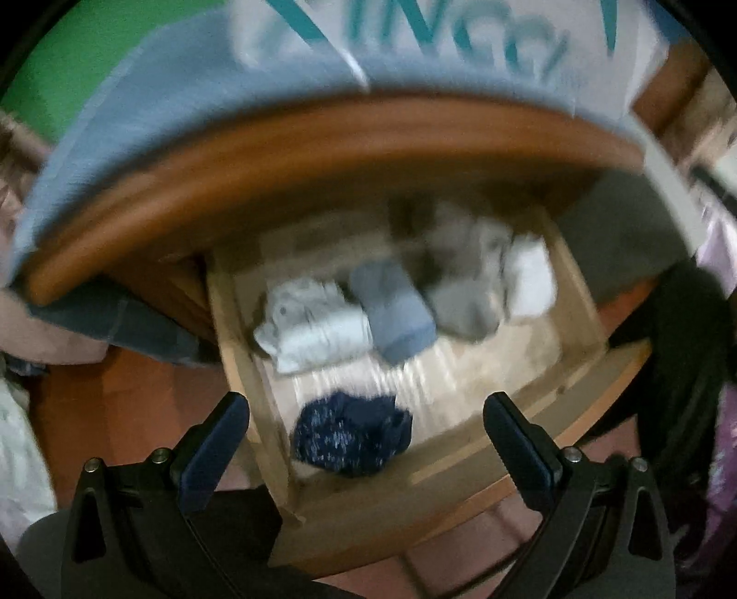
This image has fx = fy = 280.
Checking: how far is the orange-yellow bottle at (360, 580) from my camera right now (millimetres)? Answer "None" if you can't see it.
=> None
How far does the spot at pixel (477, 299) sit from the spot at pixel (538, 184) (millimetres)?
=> From the spot at pixel (538, 184) to the spot at pixel (477, 299) it is 172 millimeters.
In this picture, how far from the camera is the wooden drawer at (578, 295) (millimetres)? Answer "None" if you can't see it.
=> The wooden drawer at (578, 295) has a depth from the camera of 260 millimeters.
